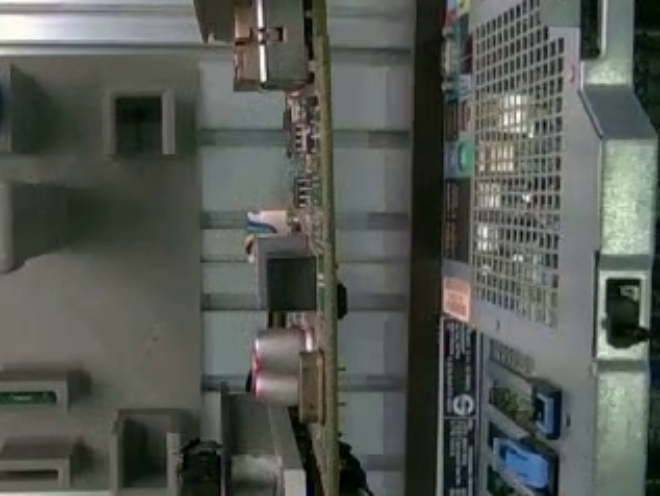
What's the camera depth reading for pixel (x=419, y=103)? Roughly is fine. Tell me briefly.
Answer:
15 inches or so.
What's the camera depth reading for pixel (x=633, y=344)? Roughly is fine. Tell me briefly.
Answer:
10 inches or so.
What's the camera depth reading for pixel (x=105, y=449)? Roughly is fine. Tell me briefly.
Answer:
15 inches or so.
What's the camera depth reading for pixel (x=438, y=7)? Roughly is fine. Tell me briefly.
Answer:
15 inches or so.
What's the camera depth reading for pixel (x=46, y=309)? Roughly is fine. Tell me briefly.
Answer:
15 inches or so.
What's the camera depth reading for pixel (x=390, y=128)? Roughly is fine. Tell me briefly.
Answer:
16 inches or so.
